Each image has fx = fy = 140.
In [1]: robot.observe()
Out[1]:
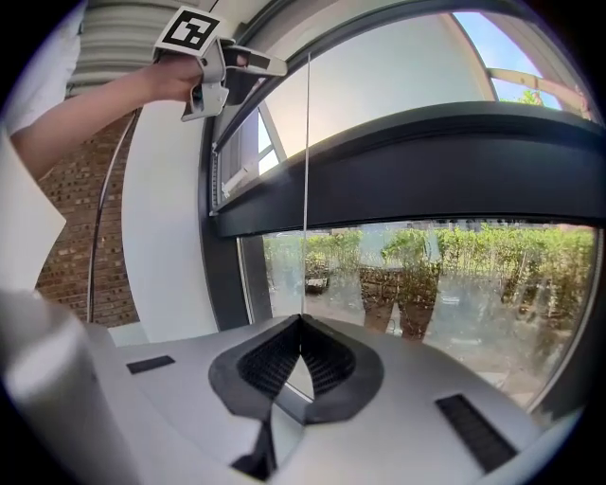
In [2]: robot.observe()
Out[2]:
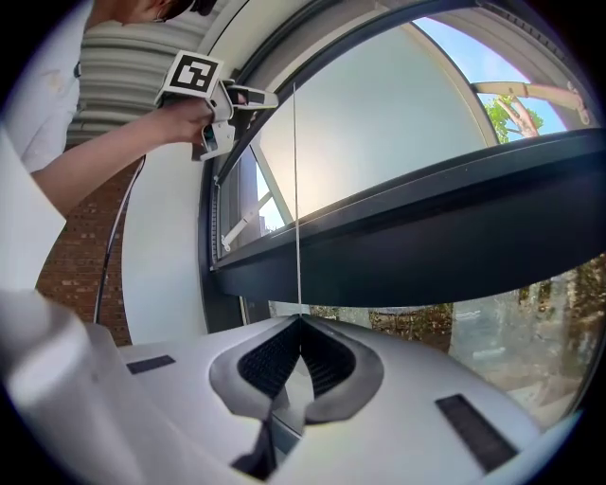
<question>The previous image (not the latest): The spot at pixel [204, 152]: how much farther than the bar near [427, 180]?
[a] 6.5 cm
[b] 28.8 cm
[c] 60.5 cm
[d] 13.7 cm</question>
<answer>[b]</answer>
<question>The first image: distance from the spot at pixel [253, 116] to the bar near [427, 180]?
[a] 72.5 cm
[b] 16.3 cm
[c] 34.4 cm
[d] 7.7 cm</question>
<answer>[a]</answer>
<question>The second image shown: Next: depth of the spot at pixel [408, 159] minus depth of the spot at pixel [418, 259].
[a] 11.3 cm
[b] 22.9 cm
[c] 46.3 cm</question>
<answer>[b]</answer>
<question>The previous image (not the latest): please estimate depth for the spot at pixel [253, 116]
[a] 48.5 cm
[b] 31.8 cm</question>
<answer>[a]</answer>
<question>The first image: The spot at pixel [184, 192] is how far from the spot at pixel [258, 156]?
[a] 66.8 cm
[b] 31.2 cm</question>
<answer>[b]</answer>
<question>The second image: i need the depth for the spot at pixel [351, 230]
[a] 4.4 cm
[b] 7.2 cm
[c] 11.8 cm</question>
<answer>[c]</answer>
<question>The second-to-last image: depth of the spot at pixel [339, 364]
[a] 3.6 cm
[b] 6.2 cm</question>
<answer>[b]</answer>
